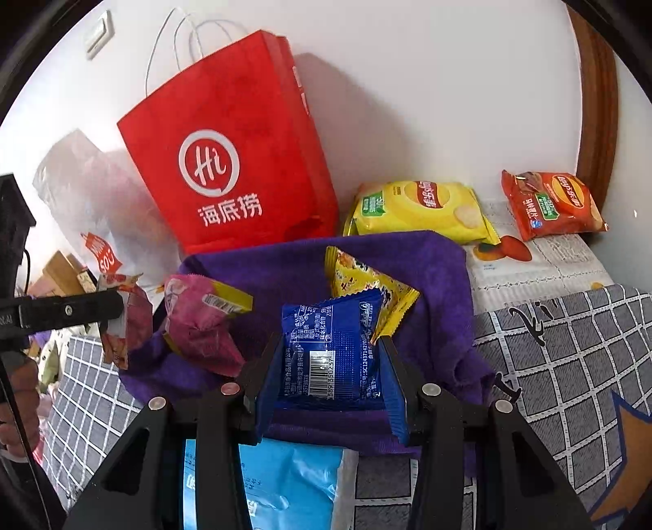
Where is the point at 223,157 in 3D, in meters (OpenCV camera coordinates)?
(-0.116, -0.129, 0.231)

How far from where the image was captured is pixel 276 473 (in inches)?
3.77

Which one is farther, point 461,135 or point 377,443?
point 461,135

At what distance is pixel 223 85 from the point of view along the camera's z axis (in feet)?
0.559

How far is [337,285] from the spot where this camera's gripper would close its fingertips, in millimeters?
86

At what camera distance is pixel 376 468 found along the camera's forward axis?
13.2 centimetres

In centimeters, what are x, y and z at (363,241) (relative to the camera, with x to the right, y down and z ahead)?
(3.5, -3.8, 26.9)

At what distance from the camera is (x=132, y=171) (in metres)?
0.292

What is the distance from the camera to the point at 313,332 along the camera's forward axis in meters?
0.114

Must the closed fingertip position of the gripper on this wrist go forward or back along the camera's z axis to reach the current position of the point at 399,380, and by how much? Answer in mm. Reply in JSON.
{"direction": "back", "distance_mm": 46}

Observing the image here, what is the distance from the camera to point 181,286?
0.701 feet

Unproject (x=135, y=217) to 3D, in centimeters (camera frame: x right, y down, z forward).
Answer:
(-29.9, -9.1, 29.0)

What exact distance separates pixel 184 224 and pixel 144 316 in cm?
20.5

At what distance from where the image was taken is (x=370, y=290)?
12.9 cm

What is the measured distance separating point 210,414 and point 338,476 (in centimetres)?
7.5

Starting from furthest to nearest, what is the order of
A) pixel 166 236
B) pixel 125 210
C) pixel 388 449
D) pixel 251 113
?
pixel 166 236
pixel 125 210
pixel 251 113
pixel 388 449

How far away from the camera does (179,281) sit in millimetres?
219

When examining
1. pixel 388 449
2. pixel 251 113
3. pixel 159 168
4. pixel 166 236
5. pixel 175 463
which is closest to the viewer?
pixel 175 463

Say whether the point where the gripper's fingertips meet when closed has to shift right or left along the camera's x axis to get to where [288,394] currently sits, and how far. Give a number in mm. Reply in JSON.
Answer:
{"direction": "left", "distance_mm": 20}

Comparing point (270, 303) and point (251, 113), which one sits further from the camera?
point (270, 303)

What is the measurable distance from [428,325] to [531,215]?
0.226 meters

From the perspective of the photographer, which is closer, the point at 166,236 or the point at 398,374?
the point at 398,374

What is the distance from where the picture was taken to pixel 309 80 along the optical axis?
0.251 m

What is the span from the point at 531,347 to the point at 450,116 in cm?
30.0

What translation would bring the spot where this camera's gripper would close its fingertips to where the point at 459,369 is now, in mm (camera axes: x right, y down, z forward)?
(80, 22, 7)

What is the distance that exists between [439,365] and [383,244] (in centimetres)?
14.7

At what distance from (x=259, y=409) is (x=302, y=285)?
21.0 centimetres
